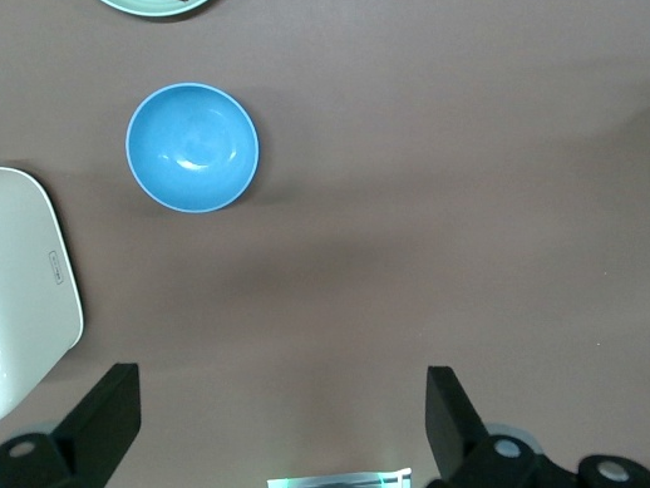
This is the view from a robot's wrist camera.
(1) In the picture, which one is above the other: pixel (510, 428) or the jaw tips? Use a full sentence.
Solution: The jaw tips appear above pixel (510, 428) in the picture.
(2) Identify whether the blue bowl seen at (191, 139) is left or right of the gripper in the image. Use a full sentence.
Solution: Relative to the gripper, the blue bowl seen at (191, 139) is on the left.
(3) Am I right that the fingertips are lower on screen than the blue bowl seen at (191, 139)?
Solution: Yes.
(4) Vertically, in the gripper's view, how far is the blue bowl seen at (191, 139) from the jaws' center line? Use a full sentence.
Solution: In the wrist camera image, the vertical offset of the blue bowl seen at (191, 139) from the gripper's pointing line is 0.087 meters up.
